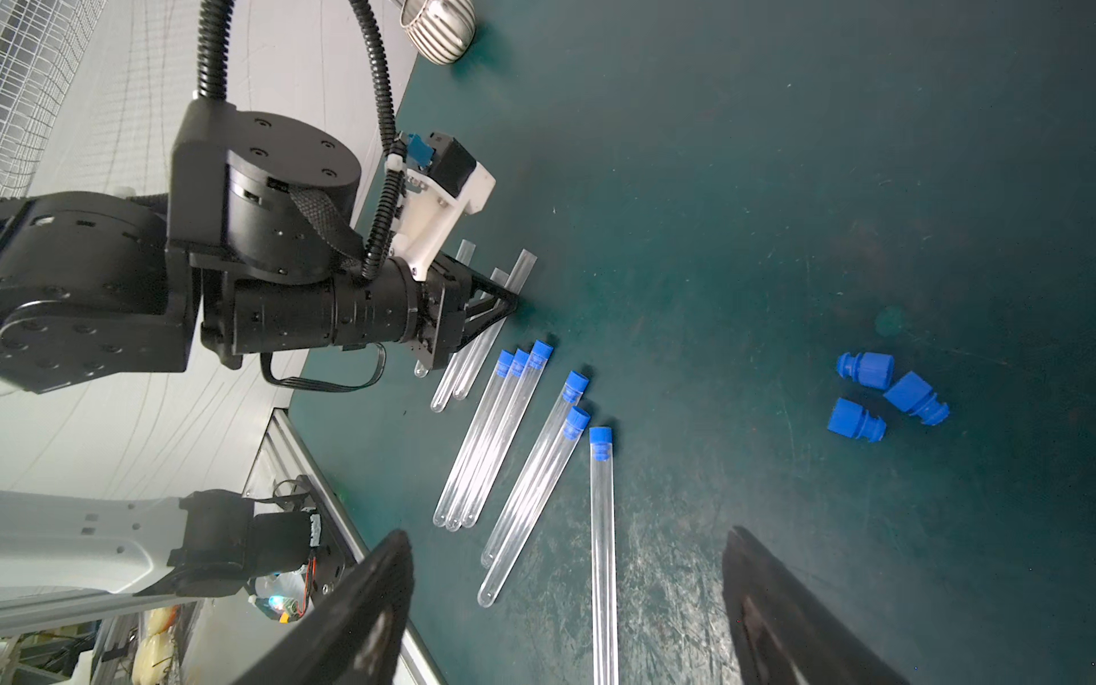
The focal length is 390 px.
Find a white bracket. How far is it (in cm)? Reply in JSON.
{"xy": [431, 208], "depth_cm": 25.3}
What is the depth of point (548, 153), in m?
0.392
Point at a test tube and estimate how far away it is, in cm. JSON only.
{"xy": [576, 422], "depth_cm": 27.7}
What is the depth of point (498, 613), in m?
0.288
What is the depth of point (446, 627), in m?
0.316
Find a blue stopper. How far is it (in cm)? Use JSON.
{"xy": [911, 395], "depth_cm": 17.3}
